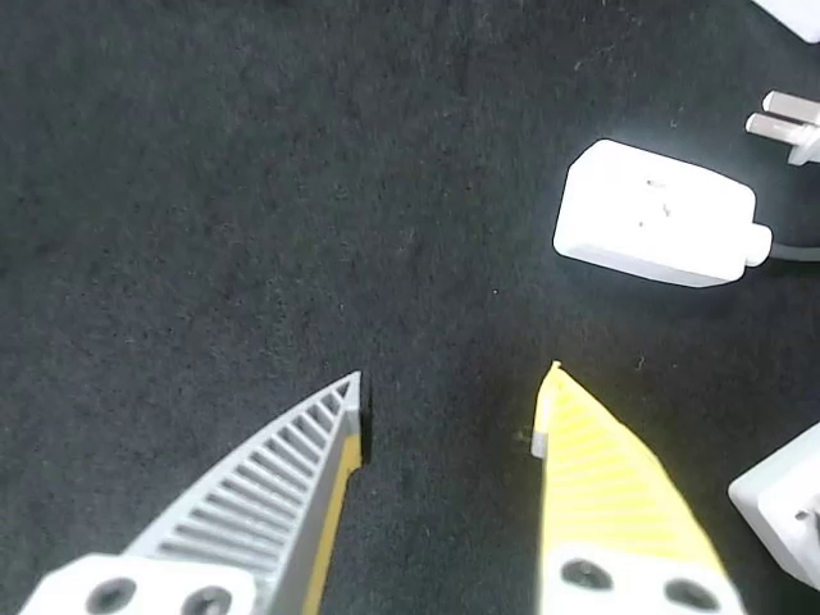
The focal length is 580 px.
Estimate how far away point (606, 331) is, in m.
0.17
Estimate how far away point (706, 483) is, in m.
0.17
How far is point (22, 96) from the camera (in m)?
0.19
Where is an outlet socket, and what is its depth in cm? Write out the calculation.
Position in the image: (660, 212)
Edges: (564, 192), (771, 248)
Apparent span = sqrt((771 - 564)^2 + (248 - 192)^2) = 214 px
Physical span ≈ 5.8 cm
Depth = focal length * physical span / apparent span = 580 * 5.8 / 214 = 15.7 cm
